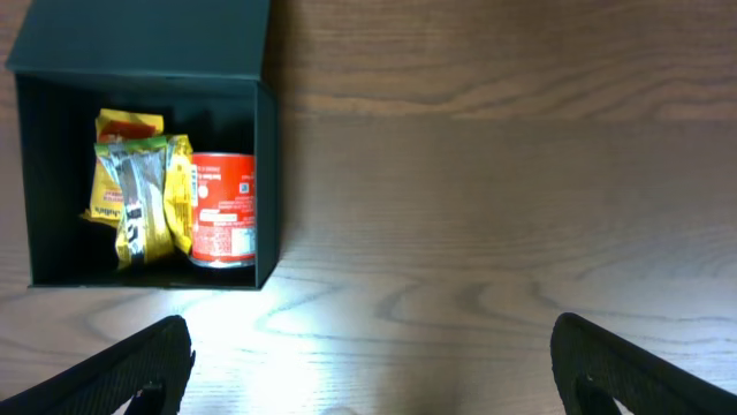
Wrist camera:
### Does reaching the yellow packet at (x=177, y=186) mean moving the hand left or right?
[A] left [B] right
A

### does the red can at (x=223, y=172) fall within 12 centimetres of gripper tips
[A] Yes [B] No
B

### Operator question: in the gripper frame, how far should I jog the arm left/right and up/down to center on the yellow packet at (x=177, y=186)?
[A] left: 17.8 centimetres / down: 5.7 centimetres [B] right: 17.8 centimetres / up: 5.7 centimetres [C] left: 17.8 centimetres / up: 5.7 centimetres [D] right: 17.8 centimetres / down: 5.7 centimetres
A

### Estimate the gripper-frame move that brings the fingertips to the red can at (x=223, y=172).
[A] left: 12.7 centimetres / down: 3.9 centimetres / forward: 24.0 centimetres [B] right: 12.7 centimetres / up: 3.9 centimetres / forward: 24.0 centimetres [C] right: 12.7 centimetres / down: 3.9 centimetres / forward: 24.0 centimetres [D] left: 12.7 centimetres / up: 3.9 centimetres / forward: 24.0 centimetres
A

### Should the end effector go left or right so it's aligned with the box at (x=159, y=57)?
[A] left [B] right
A

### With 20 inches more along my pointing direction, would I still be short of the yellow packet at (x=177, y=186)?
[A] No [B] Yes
A

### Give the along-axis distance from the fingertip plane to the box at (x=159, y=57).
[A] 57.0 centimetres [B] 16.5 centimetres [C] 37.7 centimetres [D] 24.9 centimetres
D

